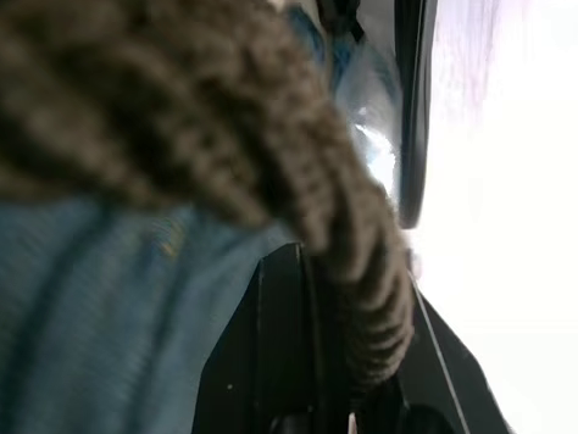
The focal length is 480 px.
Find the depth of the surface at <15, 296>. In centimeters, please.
approximately 15 cm
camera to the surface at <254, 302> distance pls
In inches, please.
approximately 3 in
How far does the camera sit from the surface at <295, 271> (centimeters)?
approximately 8 cm
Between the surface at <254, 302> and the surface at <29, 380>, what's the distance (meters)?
approximately 0.12 m
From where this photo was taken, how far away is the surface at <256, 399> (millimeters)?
approximately 59 mm
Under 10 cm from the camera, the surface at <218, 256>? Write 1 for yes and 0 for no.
0
